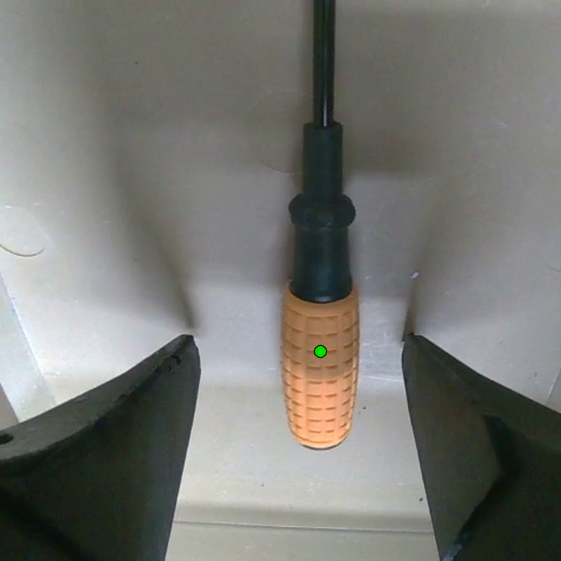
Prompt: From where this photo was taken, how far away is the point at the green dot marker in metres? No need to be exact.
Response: ~0.13 meters

